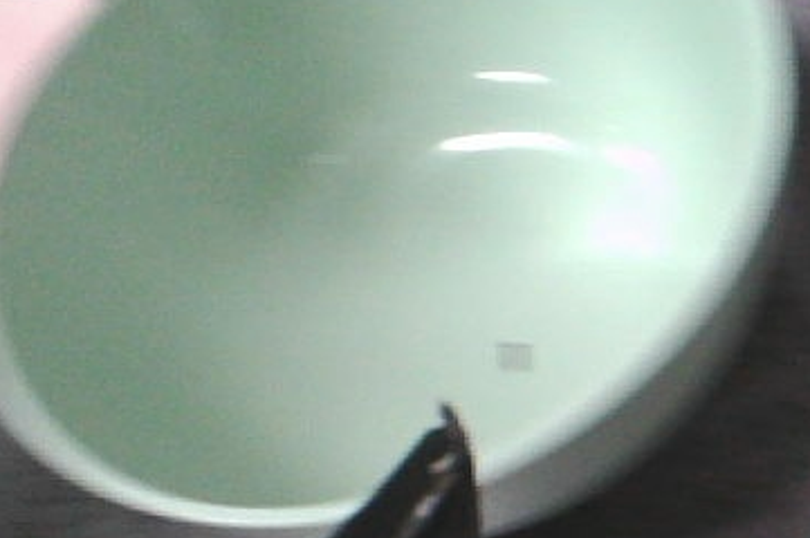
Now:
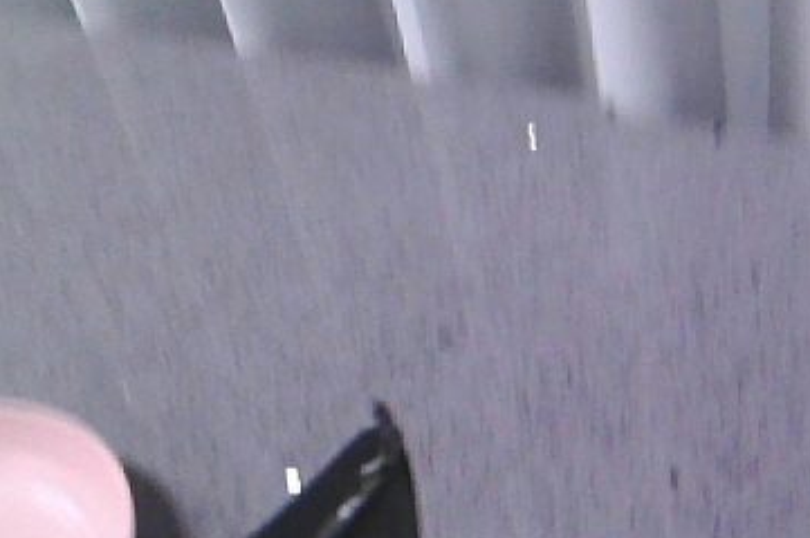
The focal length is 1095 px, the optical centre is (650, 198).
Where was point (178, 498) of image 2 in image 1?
out of view
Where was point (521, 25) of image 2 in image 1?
out of view
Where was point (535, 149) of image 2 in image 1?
out of view
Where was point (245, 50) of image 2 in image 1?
out of view
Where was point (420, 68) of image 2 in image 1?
out of view
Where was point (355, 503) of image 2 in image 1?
on the gripper
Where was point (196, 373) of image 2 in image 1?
out of view
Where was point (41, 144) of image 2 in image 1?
out of view
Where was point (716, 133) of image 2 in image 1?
out of view
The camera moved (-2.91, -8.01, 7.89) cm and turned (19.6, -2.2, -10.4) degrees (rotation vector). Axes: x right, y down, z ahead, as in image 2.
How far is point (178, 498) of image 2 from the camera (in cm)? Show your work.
Same point in image 1: out of view, so can't triangulate
Depth by eye: about 40.3 cm
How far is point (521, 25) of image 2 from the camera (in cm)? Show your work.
Same point in image 1: out of view, so can't triangulate
Depth by eye: about 64.8 cm
